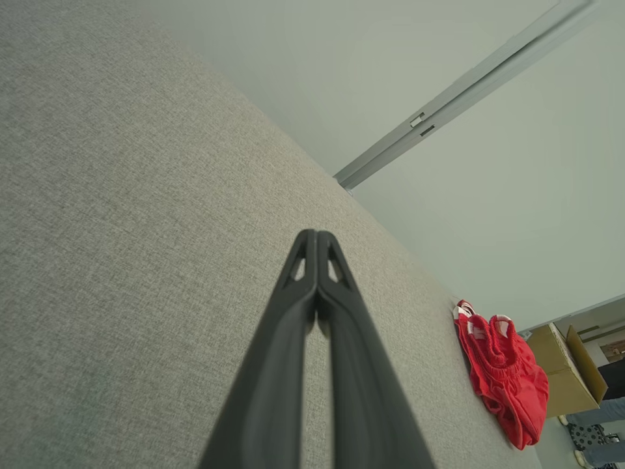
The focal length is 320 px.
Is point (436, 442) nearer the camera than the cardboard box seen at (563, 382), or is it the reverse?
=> Point (436, 442)
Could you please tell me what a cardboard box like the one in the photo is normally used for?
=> Storing or carrying things
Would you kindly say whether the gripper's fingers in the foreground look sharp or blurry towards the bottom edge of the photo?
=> Blurry and out of focus
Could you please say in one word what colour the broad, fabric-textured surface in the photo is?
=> Grey
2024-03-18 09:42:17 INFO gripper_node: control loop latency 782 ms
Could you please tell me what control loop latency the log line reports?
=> The log line reports a control loop latency of 782 ms.
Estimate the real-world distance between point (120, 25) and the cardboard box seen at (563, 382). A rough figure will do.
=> 56 in
